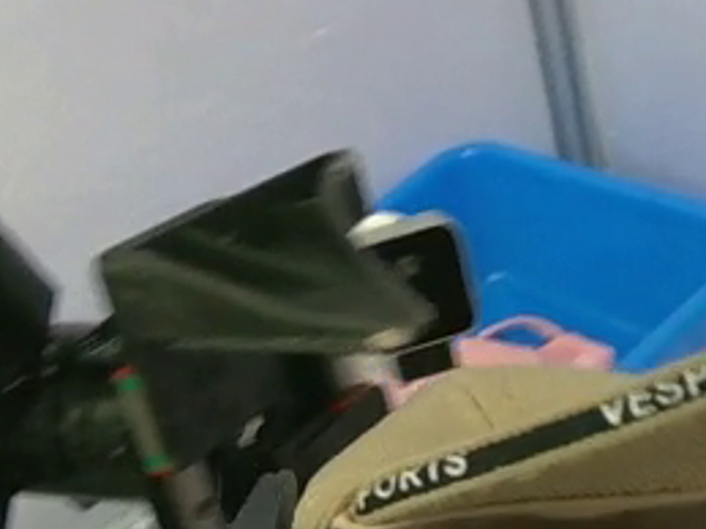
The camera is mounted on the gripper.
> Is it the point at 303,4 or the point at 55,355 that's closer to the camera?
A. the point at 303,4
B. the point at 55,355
B
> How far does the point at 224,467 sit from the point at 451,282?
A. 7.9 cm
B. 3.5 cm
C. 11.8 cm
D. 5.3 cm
C
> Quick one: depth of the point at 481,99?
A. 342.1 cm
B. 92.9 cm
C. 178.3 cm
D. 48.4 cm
B
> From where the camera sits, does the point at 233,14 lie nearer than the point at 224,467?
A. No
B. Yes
A
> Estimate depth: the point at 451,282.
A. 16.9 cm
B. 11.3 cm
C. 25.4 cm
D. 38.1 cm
D
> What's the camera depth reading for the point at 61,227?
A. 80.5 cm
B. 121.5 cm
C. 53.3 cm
A
